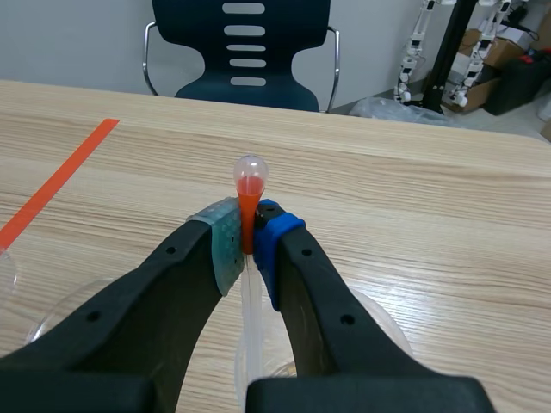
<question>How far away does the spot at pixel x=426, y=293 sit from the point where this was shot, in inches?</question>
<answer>Approx. 10.3 inches</answer>
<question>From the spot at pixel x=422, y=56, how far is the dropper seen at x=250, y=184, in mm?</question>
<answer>Approx. 1569 millimeters</answer>
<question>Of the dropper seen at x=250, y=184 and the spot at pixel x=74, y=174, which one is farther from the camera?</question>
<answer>The spot at pixel x=74, y=174</answer>
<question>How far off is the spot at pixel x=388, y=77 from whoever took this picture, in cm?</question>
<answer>Approx. 148.7 centimeters</answer>
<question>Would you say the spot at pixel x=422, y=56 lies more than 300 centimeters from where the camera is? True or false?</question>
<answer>False</answer>
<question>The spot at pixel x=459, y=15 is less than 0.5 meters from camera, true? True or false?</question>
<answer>False</answer>
